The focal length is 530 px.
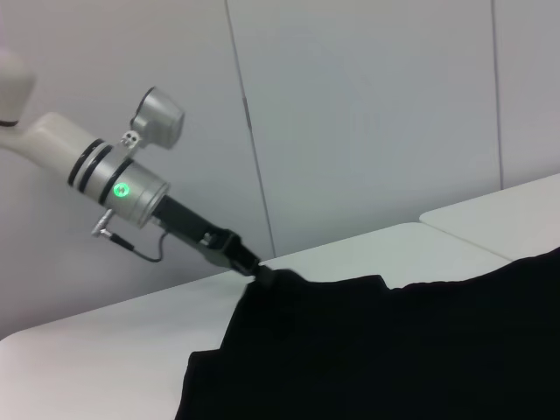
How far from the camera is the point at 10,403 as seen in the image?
0.51 m

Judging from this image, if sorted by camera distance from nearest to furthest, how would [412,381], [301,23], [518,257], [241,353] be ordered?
[412,381] < [241,353] < [518,257] < [301,23]

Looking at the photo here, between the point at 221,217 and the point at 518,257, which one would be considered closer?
the point at 518,257

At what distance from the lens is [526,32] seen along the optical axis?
81.0cm

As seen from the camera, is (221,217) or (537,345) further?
(221,217)

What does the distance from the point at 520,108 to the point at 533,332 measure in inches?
19.42

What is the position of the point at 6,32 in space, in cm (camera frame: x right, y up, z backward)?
(-34.0, 21.9, -65.3)

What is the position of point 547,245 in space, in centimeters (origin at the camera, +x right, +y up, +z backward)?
(30.7, -4.0, -62.9)

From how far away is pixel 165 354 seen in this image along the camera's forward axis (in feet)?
1.81

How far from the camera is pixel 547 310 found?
0.49 metres

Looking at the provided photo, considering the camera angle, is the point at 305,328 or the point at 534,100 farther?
the point at 534,100

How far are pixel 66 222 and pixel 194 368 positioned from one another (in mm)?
340

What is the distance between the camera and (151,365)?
1.758ft

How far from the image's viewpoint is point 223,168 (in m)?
0.77

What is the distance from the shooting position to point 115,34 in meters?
0.68

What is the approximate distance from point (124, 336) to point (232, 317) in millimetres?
127

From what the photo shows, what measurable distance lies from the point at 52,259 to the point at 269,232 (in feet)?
1.01

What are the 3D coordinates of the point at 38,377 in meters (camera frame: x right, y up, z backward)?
(-0.254, -0.171, -0.552)

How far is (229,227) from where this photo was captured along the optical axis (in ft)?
2.61

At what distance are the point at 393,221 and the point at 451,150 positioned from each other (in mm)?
144

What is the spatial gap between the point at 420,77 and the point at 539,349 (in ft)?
1.55

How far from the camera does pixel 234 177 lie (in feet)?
2.54

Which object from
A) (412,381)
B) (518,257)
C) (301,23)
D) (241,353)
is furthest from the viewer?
(301,23)
